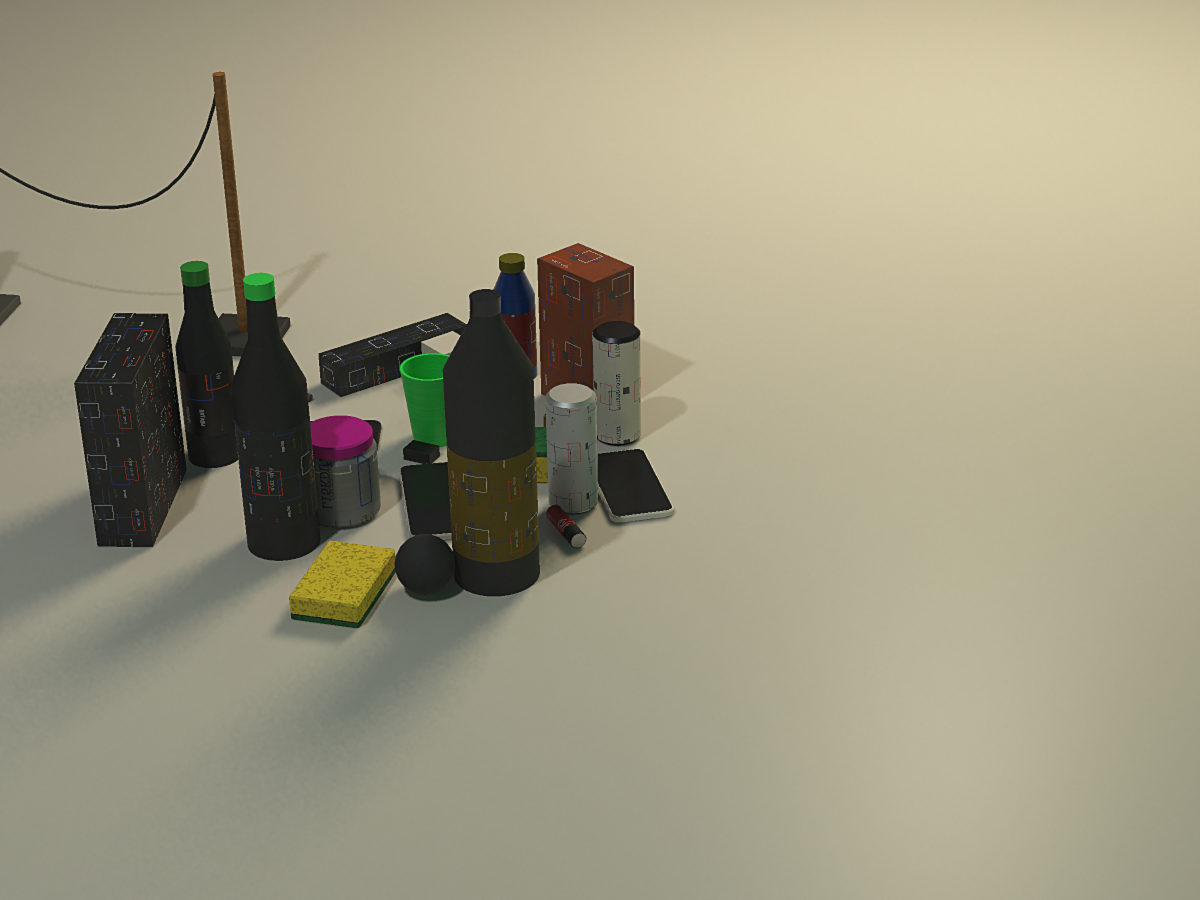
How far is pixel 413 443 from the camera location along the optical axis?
98.01 inches

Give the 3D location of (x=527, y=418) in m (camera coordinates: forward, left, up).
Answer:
(2.162, 0.070, 0.031)

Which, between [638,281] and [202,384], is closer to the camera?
[202,384]

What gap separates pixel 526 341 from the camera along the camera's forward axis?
2.62 meters

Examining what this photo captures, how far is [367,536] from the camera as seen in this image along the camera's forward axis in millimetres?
2341

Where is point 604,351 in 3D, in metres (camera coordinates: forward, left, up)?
(2.450, -0.005, 0.108)

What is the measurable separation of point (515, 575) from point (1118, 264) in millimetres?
1096

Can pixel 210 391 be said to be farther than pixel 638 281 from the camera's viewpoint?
No

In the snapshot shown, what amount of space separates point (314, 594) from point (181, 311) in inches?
30.03

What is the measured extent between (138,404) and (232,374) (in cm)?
20.1

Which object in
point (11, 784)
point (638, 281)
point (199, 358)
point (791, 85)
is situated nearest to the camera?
point (11, 784)

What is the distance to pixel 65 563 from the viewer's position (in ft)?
7.55

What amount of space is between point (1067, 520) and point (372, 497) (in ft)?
2.40

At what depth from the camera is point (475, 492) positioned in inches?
85.82

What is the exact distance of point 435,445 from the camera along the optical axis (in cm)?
248.5

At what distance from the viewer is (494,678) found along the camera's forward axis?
6.917 feet

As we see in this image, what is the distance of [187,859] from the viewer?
1880 millimetres
